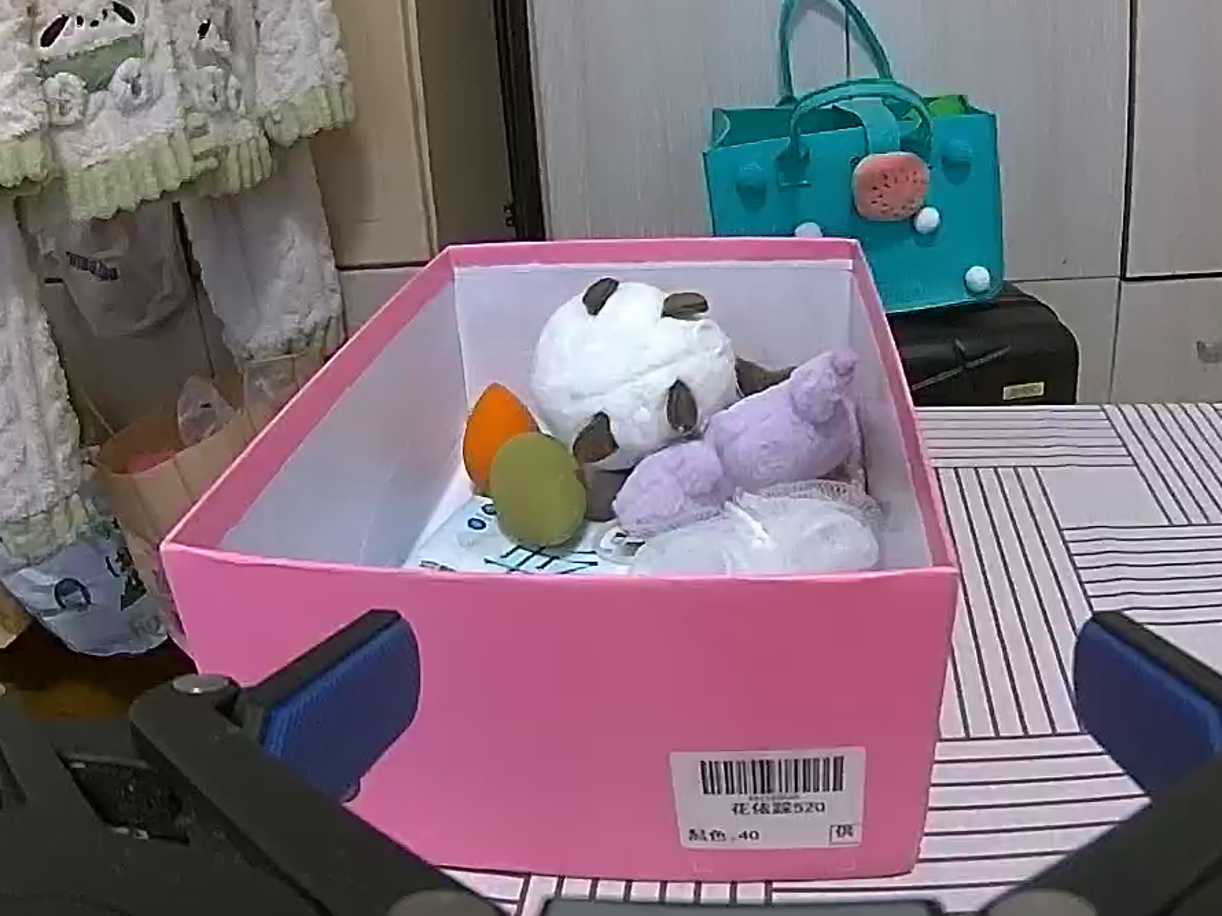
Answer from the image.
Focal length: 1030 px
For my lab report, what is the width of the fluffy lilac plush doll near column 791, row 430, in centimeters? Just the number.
3.3
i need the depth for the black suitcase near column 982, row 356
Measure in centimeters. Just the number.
101.7
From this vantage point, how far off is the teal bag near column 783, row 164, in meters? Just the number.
0.968
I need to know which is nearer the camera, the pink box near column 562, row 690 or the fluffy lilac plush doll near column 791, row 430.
pink box
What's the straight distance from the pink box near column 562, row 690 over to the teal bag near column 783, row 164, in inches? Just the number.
30.9
